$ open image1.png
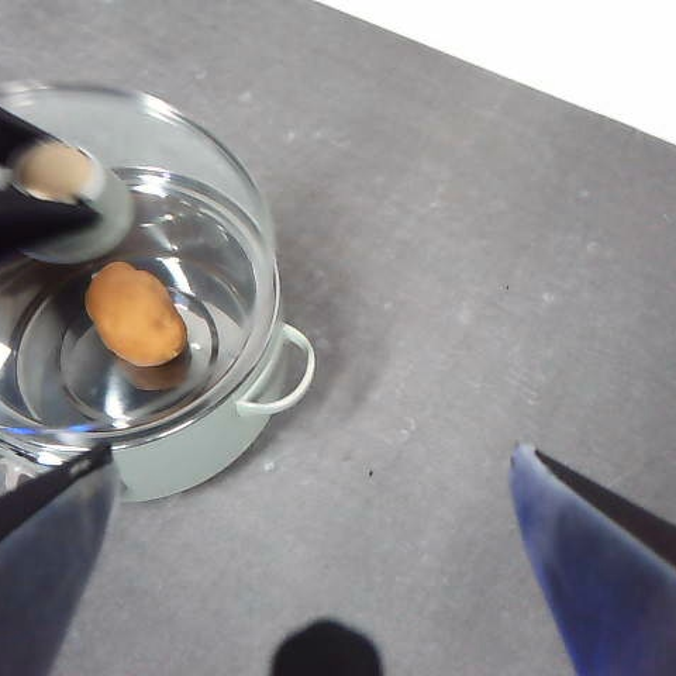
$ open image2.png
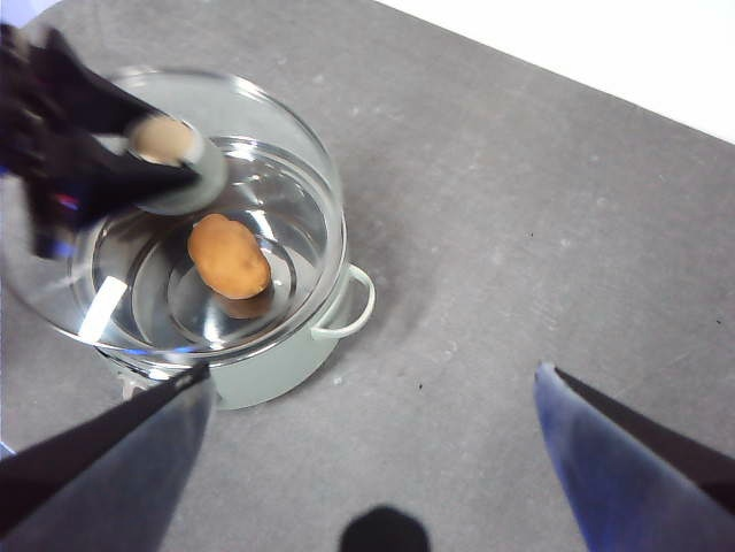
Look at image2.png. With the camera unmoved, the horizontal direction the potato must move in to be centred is right.
